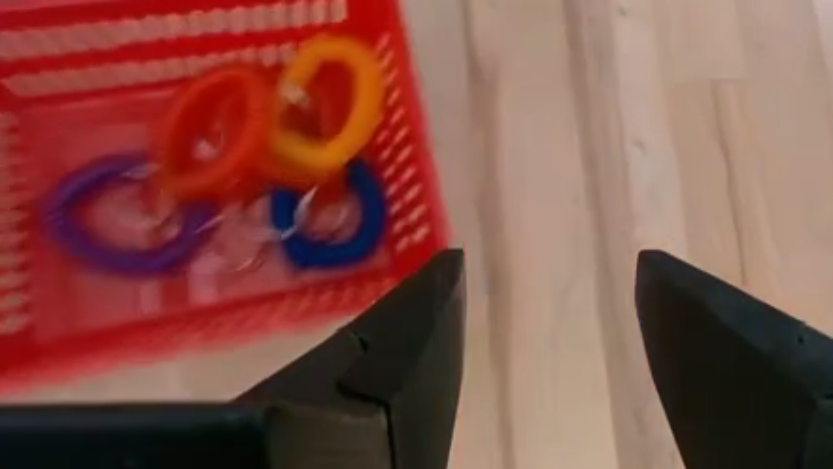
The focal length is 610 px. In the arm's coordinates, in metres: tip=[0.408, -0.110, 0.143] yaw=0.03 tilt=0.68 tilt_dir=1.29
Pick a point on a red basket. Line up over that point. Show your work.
Red basket: at (33, 80)
Spot straight below the gripper: (437, 313)
Offset right in the picture ≈ -0.148 m
Offset up in the picture ≈ 0.075 m
Picture right, in the arm's axes = (cos(yaw), sin(yaw)) = (cos(0.03), sin(0.03)) = (1.000, 0.030)
Picture up, in the arm's axes = (-sin(yaw), cos(yaw)) = (-0.030, 1.000)
Move = offset right × picture right + offset up × picture up = -0.148 × (1.000, 0.030) + 0.075 × (-0.030, 1.000) = (-0.150, 0.071) m
Target = tip + move = (0.408, -0.110) + (-0.150, 0.071) = (0.258, -0.039) m
Length of the move = √((-0.150)² + 0.071²) = 0.166 m
Lined up to begin with (within 0.02 m)? 0.166 ≥ 0.02, so no
